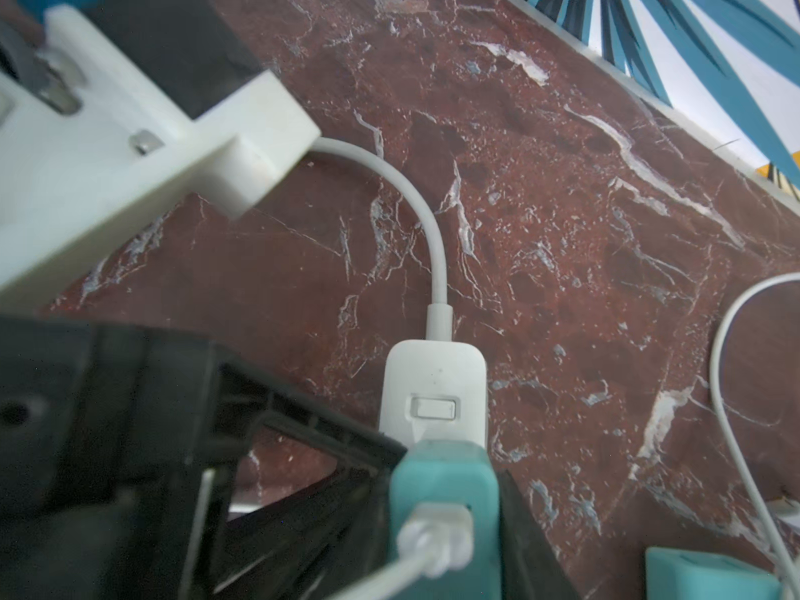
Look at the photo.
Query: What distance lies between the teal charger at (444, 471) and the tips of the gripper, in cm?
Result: 2.1
